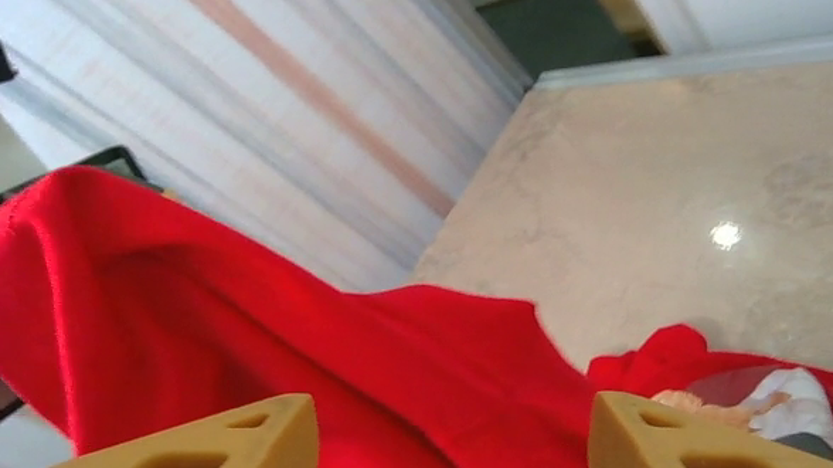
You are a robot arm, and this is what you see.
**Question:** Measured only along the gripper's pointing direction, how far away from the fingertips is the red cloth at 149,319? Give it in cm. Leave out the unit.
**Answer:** 4.7

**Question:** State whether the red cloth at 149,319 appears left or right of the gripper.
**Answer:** left

